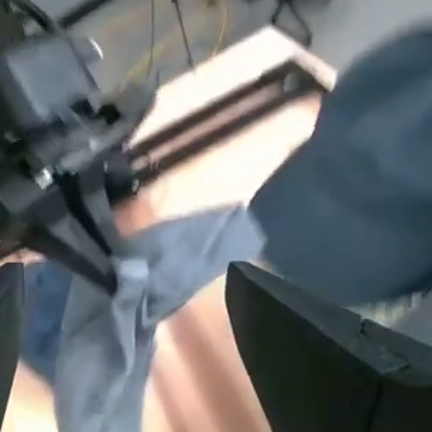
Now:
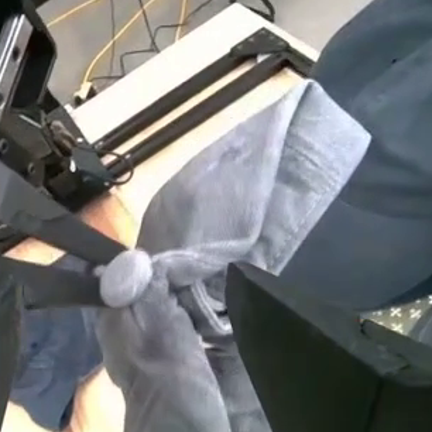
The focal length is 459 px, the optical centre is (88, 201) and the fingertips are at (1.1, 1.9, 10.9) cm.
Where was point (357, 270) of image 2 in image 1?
[347, 267]
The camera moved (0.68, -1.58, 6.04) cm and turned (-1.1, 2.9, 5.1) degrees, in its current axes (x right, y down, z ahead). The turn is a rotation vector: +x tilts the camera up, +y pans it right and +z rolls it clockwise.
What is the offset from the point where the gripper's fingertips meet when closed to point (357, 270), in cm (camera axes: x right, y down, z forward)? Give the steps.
Same point in image 1: (347, 267)
Lens distortion: small
Without the rotation = (347, 267) rotated by (1.1, -2.9, -5.1) degrees = (321, 235)
Disparity in x = 321 - 357 = -36 px
Pixels from centre = 321 - 88 = 233 px
Depth = (focal length * move right - pixels from centre * move ahead) / disparity = (459 * 0.68 - 233 * 6.04) / (-36) = (312.12 - 1407.32) / (-36) = -1095.2 / (-36) = 30.4 cm
Right of the camera ~ 18.0 cm
Down from the camera ~ 4.6 cm
Offset = (right, down, depth) - fingertips = (18.0, 4.6, 30.4) - (1.1, 1.9, 10.9) = (16.9, 2.7, 19.5) cm
Between the fingers? no
